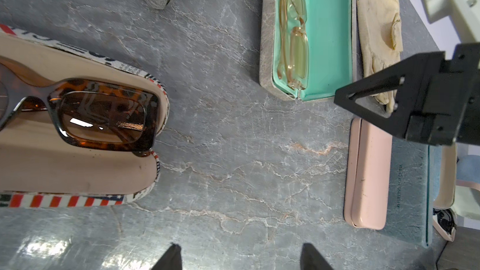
Q1. Along the gripper's pointing direction, how far is the fingertip plane from the case at <19, 167>? (Unit: cm) Round it. Tell me briefly.
A1. About 4 cm, forward only.

Q2. The gripper needs to line up with the case at <19, 167>; what side-to-side move does that take? (Unit: cm) Round it. Tell me briefly.
A2. 14 cm left or so.

